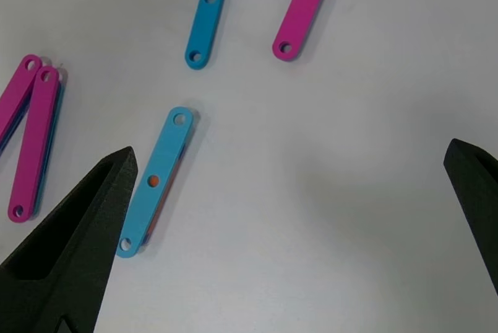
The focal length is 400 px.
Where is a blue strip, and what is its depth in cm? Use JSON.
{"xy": [176, 132], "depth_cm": 30.1}
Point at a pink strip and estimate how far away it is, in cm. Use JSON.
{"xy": [302, 10], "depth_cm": 30.2}
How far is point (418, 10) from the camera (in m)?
0.300
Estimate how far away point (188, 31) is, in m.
0.329
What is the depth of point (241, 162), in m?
0.302
